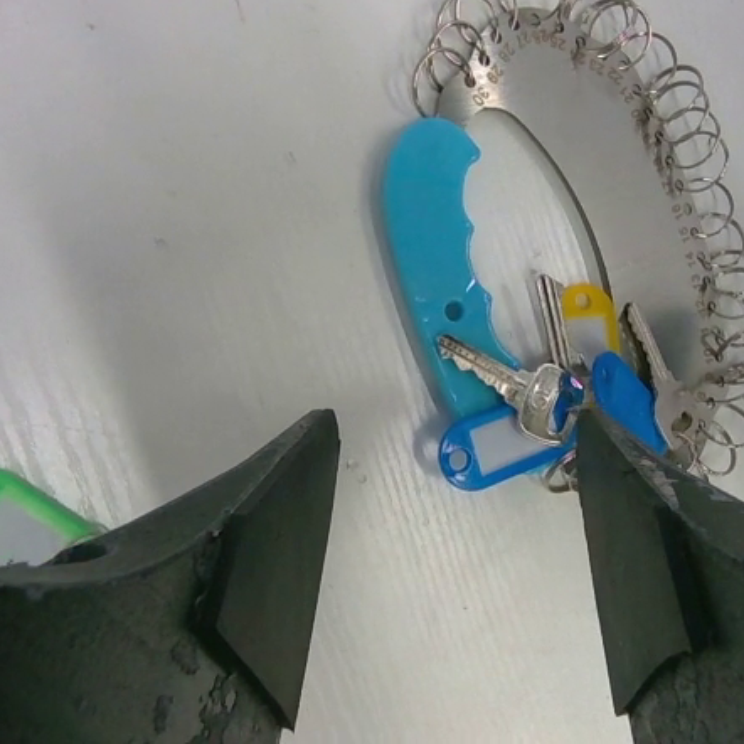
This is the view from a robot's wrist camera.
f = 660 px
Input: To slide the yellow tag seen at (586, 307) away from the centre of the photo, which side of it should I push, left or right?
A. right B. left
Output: B. left
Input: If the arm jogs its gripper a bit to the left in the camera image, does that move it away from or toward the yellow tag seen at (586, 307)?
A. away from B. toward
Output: A. away from
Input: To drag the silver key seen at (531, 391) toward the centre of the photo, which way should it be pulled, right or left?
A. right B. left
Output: B. left
